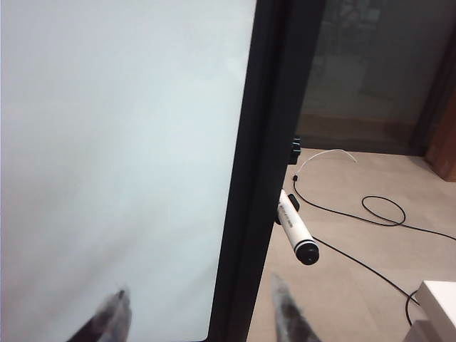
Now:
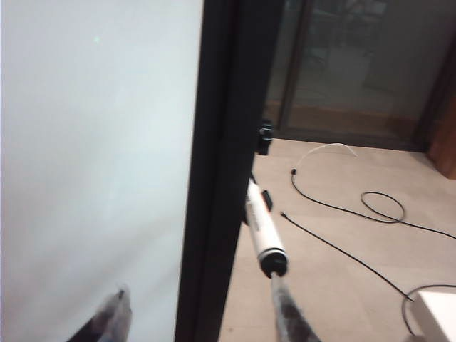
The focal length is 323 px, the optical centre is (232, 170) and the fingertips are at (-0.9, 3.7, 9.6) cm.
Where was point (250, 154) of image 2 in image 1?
[284, 163]
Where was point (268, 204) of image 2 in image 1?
[295, 205]
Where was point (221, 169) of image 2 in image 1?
[260, 177]
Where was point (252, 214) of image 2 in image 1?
[284, 213]
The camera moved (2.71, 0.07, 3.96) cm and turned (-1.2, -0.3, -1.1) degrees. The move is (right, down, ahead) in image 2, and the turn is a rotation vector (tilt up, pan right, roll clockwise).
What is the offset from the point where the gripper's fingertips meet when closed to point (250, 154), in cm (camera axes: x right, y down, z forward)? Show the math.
Same point in image 1: (284, 163)
Lens distortion: small
Without the rotation = (284, 163) rotated by (1.2, 0.3, 1.1) degrees = (286, 157)
Disparity in x = 286 − 250 = 36 px
Pixels from centre = 286 − 232 = 54 px
Depth = (focal length × move right − pixels from centre × move ahead) ÷ disparity = (323 × 2.71 − 54 × 3.96) ÷ 36 = (875.33 − 213.84) ÷ 36 = 661.49 ÷ 36 = 18.4 cm
Right of the camera = (x − centre x) × depth ÷ focal length = (250 − 232) × 18.4 ÷ 323 = 1.0 cm
Down from the camera = (y − centre y) × depth ÷ focal length = (154 − 170) × 18.4 ÷ 323 = -0.9 cm
From the fingertips = (right, down, depth) − fingertips = (1.0, -0.9, 18.4) − (-0.9, 3.7, 9.6) = (1.9, -4.6, 8.8) cm
Would the fingertips close on that exact spot? no
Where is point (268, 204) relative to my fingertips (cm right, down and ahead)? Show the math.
Same point in image 1: (295, 205)
Lens distortion: small
Without the rotation = (295, 205) rotated by (1.2, 0.3, 1.1) degrees = (296, 199)
Disparity in x = 296 − 268 = 28 px
Pixels from centre = 296 − 232 = 64 px
Depth = (focal length × move right − pixels from centre × move ahead) ÷ disparity = (323 × 2.71 − 64 × 3.96) ÷ 28 = (875.33 − 253.44) ÷ 28 = 621.89 ÷ 28 = 22.2 cm
Right of the camera = (x − centre x) × depth ÷ focal length = (268 − 232) × 22.2 ÷ 323 = 2.5 cm
Down from the camera = (y − centre y) × depth ÷ focal length = (204 − 170) × 22.2 ÷ 323 = 2.3 cm
From the fingertips = (right, down, depth) − fingertips = (2.5, 2.3, 22.2) − (-0.9, 3.7, 9.6) = (3.4, -1.4, 12.6) cm
Would the fingertips close on that exact spot? no
